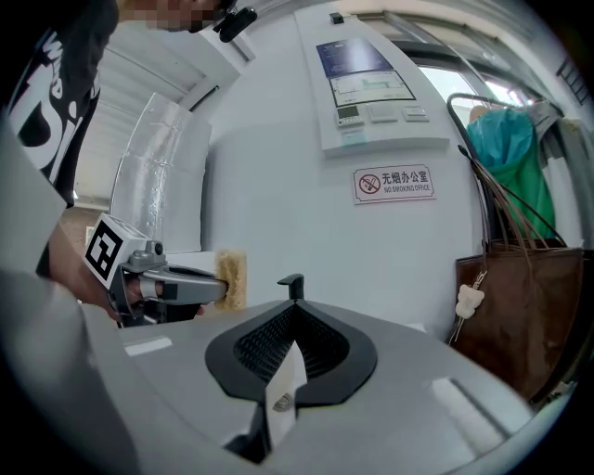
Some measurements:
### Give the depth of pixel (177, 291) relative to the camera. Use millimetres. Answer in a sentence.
The distance from the camera to pixel (177, 291) is 120 millimetres.

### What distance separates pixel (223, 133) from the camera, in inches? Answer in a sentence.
In this image, the depth of pixel (223, 133) is roughly 25.6 inches.

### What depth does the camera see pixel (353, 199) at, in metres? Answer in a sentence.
Pixel (353, 199) appears at a camera distance of 0.401 metres.

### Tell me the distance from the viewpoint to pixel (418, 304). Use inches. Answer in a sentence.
The z-distance from the camera to pixel (418, 304) is 12.0 inches.

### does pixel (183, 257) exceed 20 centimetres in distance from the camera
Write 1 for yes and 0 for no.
1

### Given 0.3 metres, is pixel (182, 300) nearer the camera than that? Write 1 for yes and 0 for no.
1

